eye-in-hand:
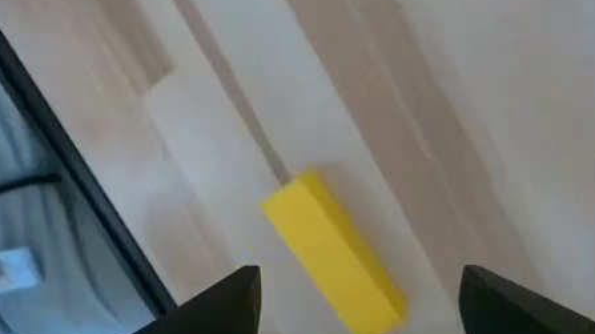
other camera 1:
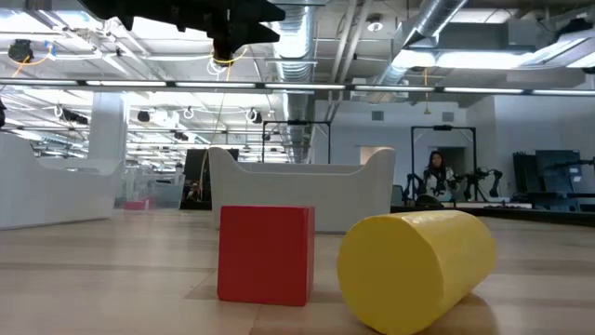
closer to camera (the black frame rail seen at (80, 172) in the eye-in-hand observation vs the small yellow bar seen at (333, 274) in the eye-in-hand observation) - The small yellow bar
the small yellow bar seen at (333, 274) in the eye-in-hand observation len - 2.9 inches
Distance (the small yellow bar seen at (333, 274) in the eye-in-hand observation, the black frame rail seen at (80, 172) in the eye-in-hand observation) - 5.9 inches
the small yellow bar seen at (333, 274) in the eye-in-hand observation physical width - 1.1 inches
